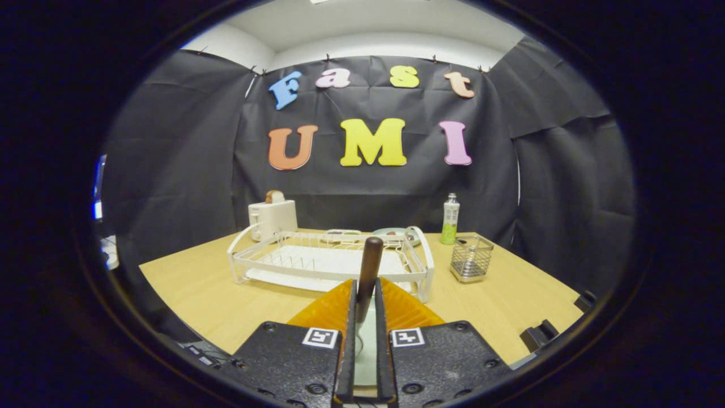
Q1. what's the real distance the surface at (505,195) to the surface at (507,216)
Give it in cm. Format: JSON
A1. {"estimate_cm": 14.3}

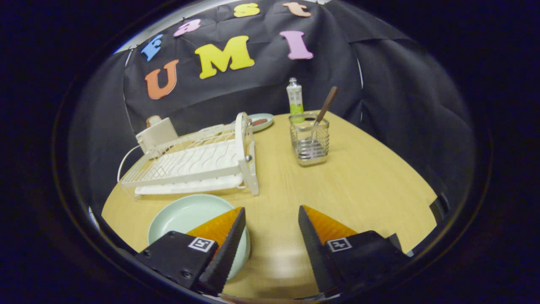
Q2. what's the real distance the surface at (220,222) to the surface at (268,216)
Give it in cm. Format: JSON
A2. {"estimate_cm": 11.2}

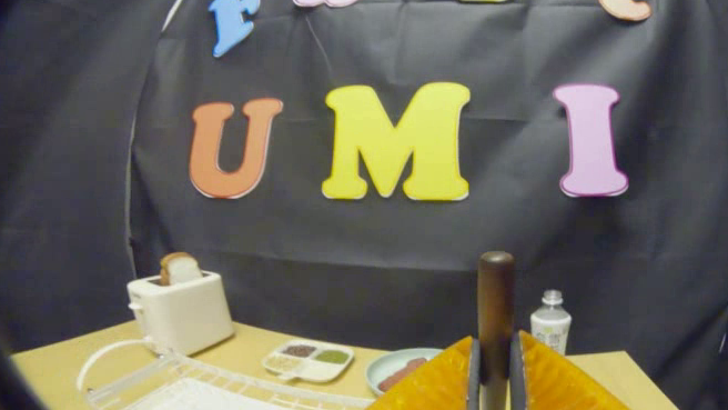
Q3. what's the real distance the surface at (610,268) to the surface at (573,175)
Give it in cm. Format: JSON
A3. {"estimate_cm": 26.3}

